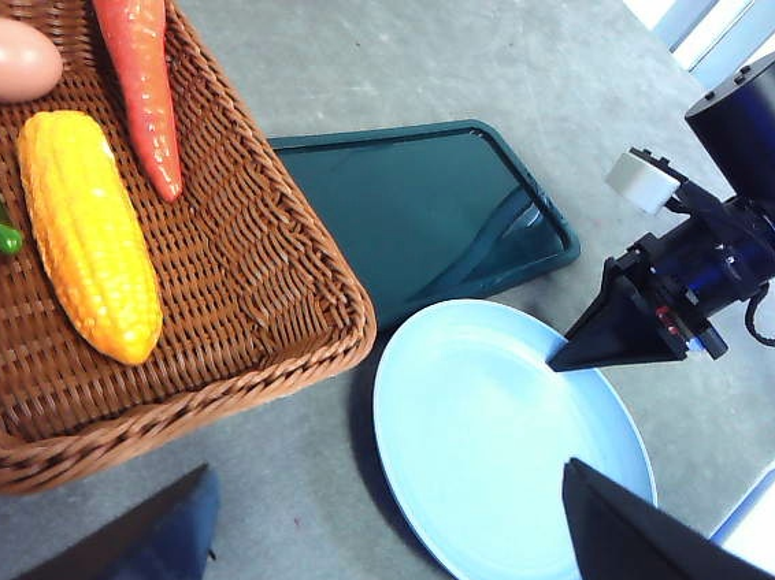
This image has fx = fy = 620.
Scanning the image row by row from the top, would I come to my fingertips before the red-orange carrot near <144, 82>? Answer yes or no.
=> No
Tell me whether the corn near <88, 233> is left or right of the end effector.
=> Left
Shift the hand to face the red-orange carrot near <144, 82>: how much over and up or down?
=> Left: 141 millimetres / up: 78 millimetres
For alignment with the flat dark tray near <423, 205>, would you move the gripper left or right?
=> Right
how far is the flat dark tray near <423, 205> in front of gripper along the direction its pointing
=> 385 millimetres
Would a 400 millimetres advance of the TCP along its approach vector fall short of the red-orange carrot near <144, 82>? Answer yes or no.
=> No
